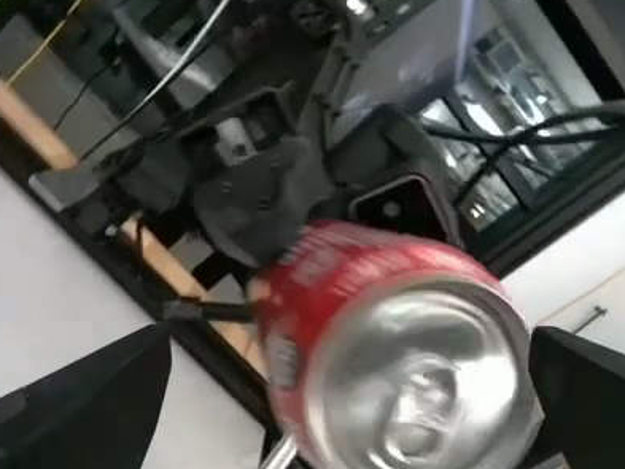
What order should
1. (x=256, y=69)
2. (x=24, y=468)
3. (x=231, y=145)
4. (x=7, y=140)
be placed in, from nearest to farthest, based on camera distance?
(x=24, y=468)
(x=231, y=145)
(x=256, y=69)
(x=7, y=140)

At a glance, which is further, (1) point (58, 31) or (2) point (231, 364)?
(1) point (58, 31)

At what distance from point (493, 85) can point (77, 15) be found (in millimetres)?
2207

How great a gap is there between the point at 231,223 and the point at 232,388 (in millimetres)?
503

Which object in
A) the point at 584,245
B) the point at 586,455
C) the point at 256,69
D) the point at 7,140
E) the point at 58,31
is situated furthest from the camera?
the point at 584,245

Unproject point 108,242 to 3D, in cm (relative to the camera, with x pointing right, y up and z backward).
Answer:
(-26.8, -1.1, -66.8)

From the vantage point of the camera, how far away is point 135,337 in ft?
0.311

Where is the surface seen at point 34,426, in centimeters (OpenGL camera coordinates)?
(-3.4, -2.4, -6.1)

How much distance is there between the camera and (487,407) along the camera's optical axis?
4.79 inches

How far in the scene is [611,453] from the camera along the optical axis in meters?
0.082

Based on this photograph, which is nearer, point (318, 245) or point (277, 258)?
point (318, 245)

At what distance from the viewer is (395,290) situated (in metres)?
0.115

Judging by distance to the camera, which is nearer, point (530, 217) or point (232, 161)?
point (232, 161)

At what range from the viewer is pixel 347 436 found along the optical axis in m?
0.118

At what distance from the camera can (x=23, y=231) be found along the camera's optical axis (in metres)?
0.569

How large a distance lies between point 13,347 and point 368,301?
1.468 ft

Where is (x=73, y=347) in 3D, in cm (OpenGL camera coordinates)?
(-24.3, -11.5, -51.2)

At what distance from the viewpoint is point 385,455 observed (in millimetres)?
119

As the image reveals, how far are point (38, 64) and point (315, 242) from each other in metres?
2.668

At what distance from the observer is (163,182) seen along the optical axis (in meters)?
0.613

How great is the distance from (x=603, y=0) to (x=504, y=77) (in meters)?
0.636

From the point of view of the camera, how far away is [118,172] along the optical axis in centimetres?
62.1

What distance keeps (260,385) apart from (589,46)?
299.9 centimetres
